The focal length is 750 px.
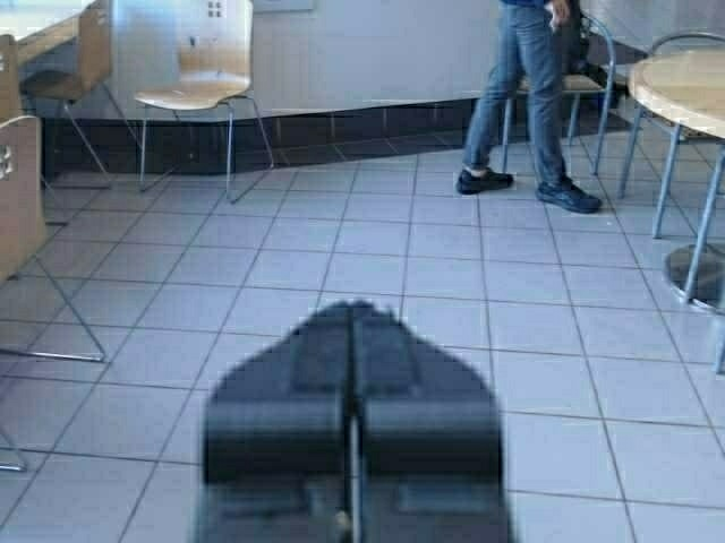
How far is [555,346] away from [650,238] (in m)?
0.783

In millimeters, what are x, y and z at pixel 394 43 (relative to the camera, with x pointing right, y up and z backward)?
(130, 1063, -3221)

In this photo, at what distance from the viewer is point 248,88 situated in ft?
9.642

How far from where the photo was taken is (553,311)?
88.67 inches

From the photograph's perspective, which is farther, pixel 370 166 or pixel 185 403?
pixel 370 166

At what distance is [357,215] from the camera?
2.801m

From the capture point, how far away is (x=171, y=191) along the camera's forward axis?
3000 millimetres

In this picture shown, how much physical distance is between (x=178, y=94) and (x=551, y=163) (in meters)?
1.419

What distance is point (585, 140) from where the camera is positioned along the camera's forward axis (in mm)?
3411

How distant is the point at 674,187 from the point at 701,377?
48.51 inches

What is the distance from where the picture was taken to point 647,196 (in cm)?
291.5

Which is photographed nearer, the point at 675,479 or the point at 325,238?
the point at 675,479

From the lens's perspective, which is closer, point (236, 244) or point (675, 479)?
point (675, 479)

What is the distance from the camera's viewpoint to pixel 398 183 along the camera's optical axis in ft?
9.966

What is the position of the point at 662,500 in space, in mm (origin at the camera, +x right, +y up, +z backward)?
(644, -453, -1632)

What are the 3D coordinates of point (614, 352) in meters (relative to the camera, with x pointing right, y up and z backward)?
(0.690, -0.167, -2.081)

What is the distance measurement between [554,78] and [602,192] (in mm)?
569

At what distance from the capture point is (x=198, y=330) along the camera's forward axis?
219.8 cm

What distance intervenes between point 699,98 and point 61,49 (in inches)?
95.00

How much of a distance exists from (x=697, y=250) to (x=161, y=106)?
1888 millimetres

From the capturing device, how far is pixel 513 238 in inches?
104.08
